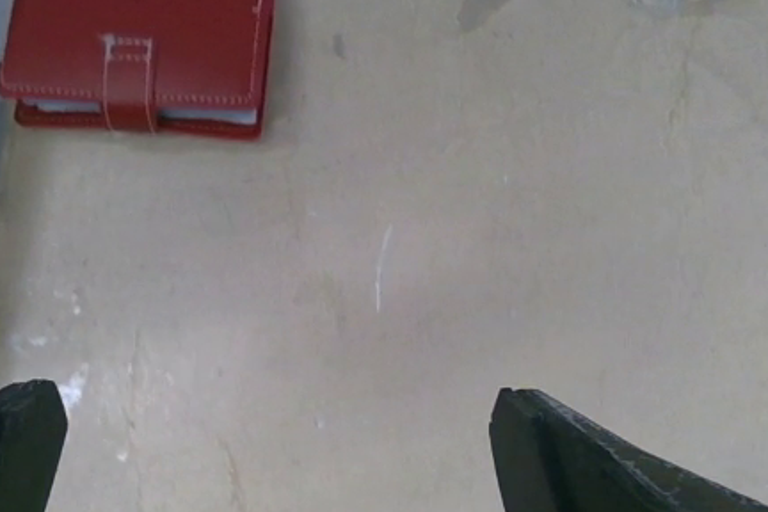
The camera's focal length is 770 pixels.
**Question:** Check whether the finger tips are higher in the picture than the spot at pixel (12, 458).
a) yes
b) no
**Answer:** a) yes

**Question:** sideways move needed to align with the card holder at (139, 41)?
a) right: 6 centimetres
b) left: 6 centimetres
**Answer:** b) left: 6 centimetres

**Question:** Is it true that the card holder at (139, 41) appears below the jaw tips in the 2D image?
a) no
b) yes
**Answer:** a) no

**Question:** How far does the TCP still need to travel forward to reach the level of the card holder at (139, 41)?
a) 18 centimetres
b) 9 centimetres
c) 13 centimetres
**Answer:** a) 18 centimetres

